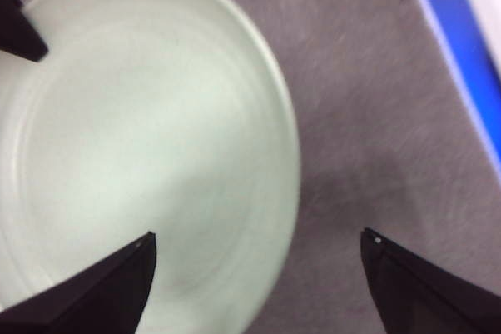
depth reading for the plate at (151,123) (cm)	18.6
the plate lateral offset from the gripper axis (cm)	5.3 to the left
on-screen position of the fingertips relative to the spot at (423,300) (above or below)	above
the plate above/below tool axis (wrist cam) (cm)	2.6 up
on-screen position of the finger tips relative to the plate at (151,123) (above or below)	below
